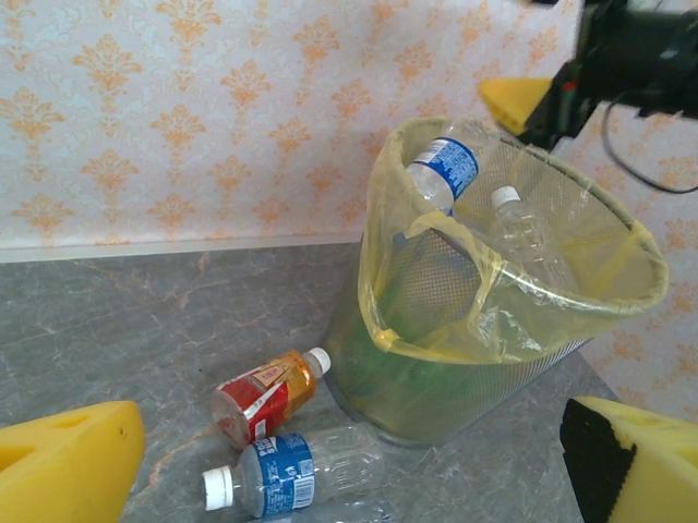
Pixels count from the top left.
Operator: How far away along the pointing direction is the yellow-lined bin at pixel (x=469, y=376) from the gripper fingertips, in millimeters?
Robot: about 218 millimeters
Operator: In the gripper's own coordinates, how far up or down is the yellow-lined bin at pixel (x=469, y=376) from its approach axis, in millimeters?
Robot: 174 millimeters down
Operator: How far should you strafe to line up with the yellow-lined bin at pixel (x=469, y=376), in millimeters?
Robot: 103 millimeters to the right
